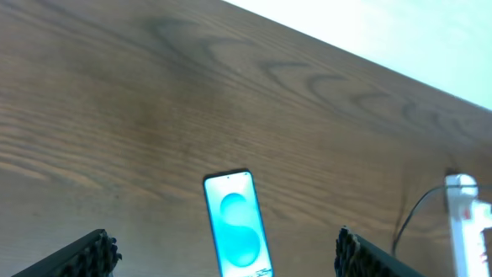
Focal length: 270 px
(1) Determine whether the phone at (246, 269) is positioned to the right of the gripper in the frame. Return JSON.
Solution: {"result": true}
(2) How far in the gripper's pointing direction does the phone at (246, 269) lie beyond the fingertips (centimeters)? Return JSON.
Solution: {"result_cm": 19.4}
